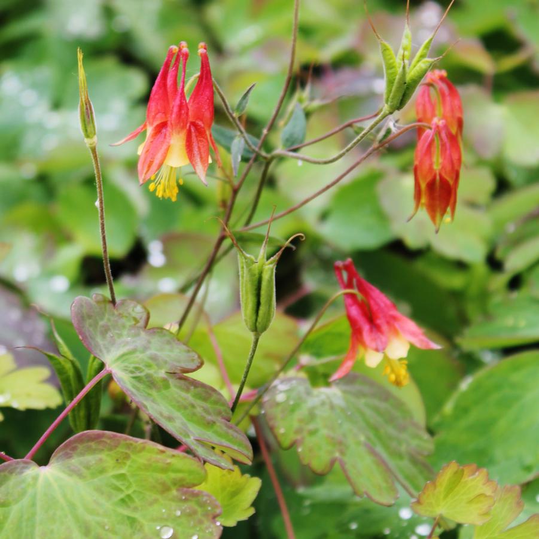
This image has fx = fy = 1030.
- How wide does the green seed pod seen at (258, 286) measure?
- Roughly 0.8 cm.
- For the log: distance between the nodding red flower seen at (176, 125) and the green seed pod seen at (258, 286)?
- Roughly 4.1 cm.
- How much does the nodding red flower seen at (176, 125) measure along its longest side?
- Roughly 3.5 cm.
